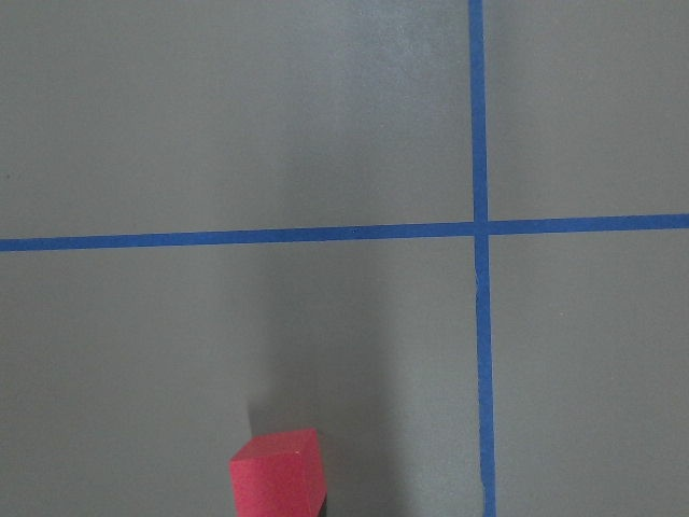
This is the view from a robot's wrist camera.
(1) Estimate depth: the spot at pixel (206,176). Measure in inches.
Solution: 15.4 inches
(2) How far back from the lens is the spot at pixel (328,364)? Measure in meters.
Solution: 0.377 meters
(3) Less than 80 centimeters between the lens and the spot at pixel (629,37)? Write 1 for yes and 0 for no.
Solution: 1
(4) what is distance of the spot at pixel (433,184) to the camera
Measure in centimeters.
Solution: 36.7 centimeters
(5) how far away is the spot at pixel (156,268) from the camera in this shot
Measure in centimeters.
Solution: 39.6 centimeters
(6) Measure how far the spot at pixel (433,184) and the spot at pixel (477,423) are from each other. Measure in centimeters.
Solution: 17.8 centimeters
